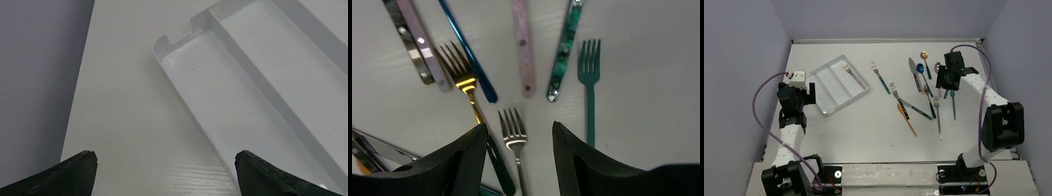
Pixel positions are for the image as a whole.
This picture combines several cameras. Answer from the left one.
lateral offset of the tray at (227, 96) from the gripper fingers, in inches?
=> Just about 2.5 inches to the right.
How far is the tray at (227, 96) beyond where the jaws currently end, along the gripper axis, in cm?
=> 12.4 centimetres forward.
